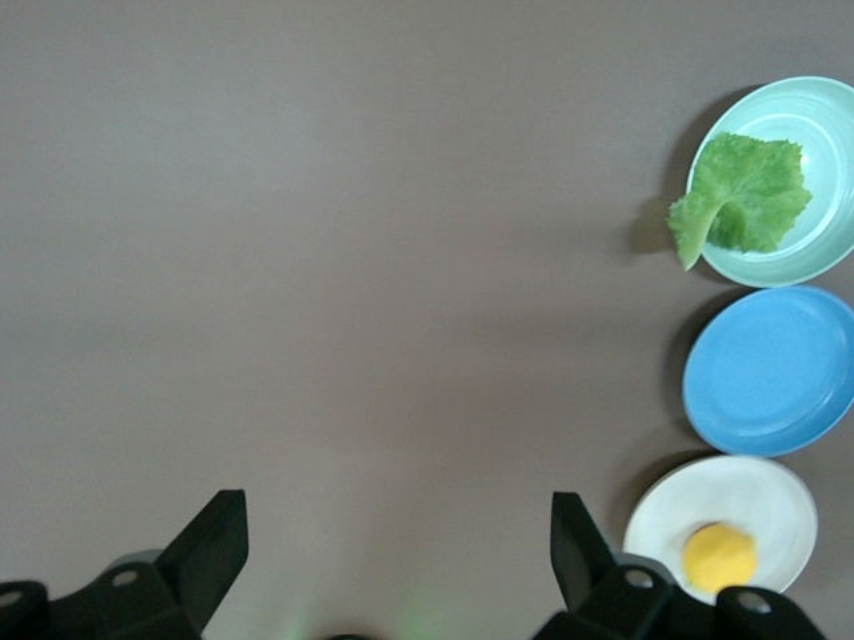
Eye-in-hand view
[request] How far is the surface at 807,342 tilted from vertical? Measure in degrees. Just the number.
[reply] 88
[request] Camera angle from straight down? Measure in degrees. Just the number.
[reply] 15
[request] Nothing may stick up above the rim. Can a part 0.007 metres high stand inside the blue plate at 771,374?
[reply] Yes.
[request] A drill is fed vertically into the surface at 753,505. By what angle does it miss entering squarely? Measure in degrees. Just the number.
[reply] 1
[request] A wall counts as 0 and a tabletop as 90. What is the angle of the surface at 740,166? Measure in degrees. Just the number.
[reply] 71
